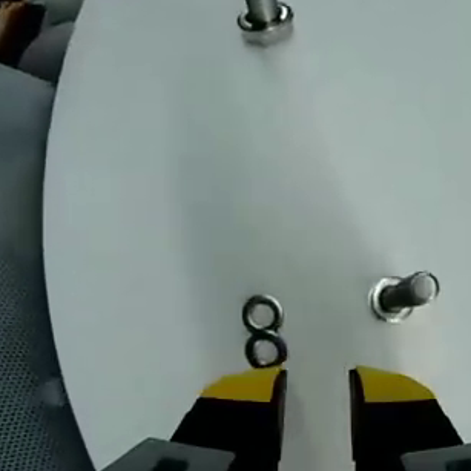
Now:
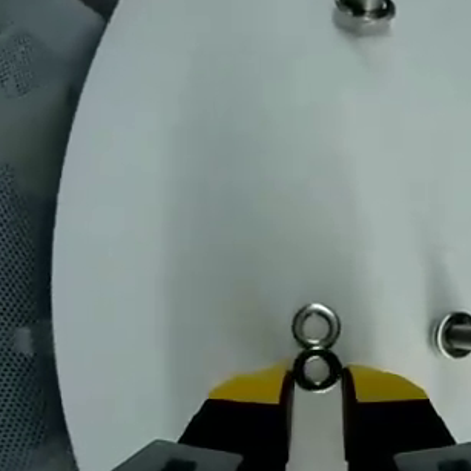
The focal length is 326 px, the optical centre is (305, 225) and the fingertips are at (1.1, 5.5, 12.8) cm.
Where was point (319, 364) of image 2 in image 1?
[266, 346]
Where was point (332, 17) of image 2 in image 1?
[239, 34]
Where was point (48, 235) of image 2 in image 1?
[42, 289]
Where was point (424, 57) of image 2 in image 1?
[329, 50]
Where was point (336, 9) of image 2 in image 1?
[239, 27]
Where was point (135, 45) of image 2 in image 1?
[82, 103]
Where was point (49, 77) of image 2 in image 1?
[17, 146]
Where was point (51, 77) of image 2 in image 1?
[19, 146]
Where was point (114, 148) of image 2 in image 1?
[80, 198]
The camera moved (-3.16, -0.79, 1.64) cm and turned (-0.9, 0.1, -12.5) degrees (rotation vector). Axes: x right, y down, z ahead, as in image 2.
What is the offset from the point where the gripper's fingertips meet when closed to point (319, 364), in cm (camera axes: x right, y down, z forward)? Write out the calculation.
Same point in image 1: (266, 346)
Lens distortion: small
Without the rotation = (266, 346) rotated by (0.9, -0.1, 12.5) degrees = (241, 329)
Parallax in x = 241 − 319 = -78 px
Pixels from centre = 241 − 305 = -64 px
Depth = (focal length × move right − pixels from centre × move ahead) ÷ parallax = (326 × (-3.16) − (-64) × 1.64) ÷ (-78) = (-1030.16 − (-104.96)) ÷ (-78) = -925.2 ÷ (-78) = 11.9 cm
Right of the camera ≈ 0.5 cm
Down from the camera ≈ 5.4 cm
Offset = (right, down, depth) − fingertips = (0.5, 5.4, 11.9) − (1.1, 5.5, 12.8) = (-0.6, -0.1, -0.9) cm
Between the fingers? yes
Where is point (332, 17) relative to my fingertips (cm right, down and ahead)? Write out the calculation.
Same point in image 1: (239, 34)
Lens distortion: too large to triangulate
Depth by eye ≈ 17.8 cm
Right of the camera ≈ 1.7 cm
Down from the camera ≈ -13.4 cm
Offset = (right, down, depth) − fingertips = (1.7, -13.4, 17.8) − (1.1, 5.5, 12.8) = (0.6, -18.9, 5.0) cm
Between the fingers? no
